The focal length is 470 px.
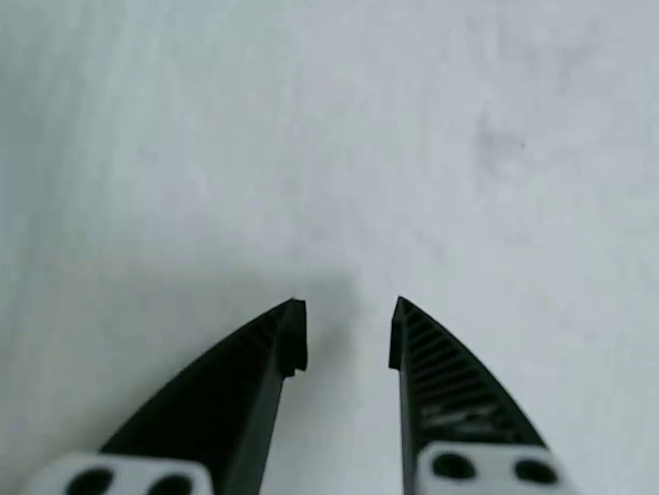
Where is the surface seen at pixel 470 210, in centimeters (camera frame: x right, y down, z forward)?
(4.3, -1.1, 14.6)

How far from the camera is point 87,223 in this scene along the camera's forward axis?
147mm

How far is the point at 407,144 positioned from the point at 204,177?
2.54 inches

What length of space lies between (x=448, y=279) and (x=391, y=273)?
1.8cm

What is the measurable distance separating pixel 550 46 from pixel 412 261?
0.286 feet

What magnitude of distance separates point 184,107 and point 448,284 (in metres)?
0.099

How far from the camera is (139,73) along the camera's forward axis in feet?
0.501

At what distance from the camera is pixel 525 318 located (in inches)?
5.62

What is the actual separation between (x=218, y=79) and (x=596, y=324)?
5.52 inches

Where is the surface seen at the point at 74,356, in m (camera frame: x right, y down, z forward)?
(-0.077, 0.033, 0.145)

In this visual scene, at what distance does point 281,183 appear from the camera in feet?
0.489

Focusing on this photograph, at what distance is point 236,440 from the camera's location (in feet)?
0.277

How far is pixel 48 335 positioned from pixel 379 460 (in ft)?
0.343

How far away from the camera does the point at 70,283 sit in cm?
14.7

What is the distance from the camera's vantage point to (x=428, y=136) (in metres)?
0.151

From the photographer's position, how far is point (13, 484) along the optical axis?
14.1 centimetres

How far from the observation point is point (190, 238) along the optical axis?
149 millimetres

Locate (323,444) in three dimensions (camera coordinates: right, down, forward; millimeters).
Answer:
(-2, 57, 138)
